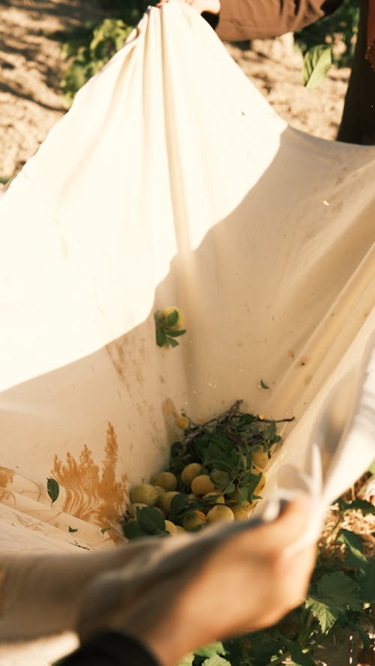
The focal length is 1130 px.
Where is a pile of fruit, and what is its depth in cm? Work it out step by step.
Location: (205, 475)
Edges: (127, 537), (279, 421)
Span in pixels = √((279 - 127)² + (537 - 421)²) = 191 px
True span ≈ 30.4 cm
Distance from the camera = focal length × true span / span in pixels = 1130 × 30.4 / 191 = 179.9 cm
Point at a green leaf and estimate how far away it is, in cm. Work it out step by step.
Location: (333, 598)
Edges: (316, 619), (350, 578)
Span in pixels = √((350 - 316)² + (619 - 578)²) = 53 px
True span ≈ 7.4 cm
Distance from the camera = focal length × true span / span in pixels = 1130 × 7.4 / 53 = 157.8 cm
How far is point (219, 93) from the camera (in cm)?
187.8
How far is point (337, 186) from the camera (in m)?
1.839
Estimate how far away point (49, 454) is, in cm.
160.6
